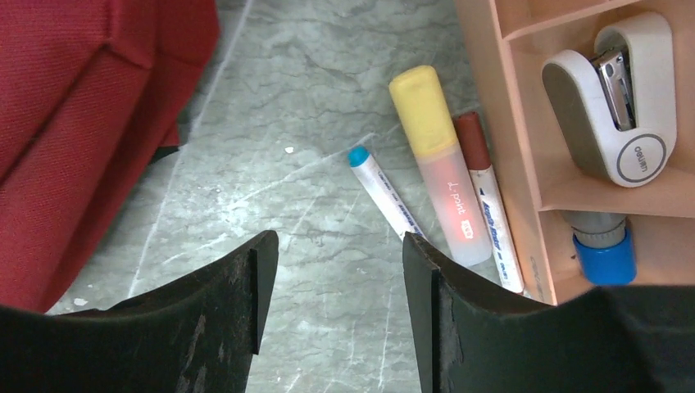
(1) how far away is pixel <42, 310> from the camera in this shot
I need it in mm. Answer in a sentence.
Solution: Pixel <42, 310> has a depth from the camera of 175 millimeters.
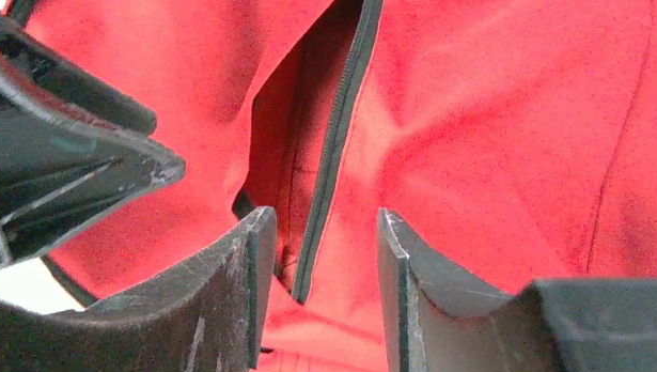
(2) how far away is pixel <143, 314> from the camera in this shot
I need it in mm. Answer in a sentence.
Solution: Pixel <143, 314> has a depth from the camera of 66 millimeters.
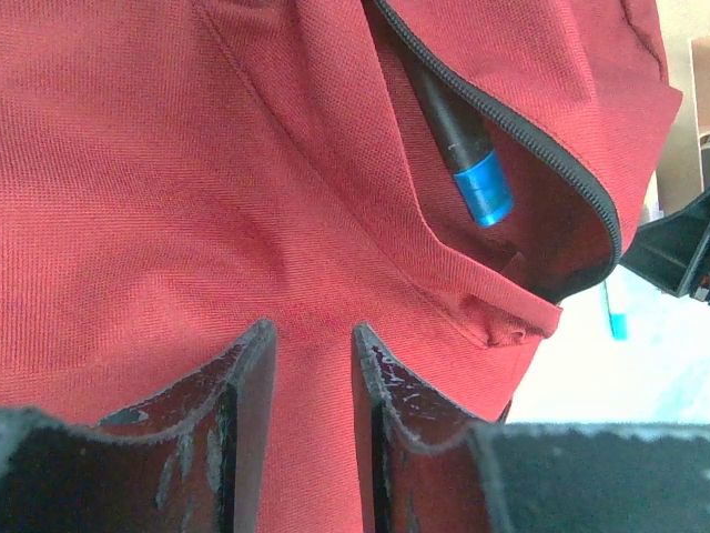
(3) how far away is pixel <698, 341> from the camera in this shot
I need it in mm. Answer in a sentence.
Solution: Pixel <698, 341> has a depth from the camera of 566 millimeters.
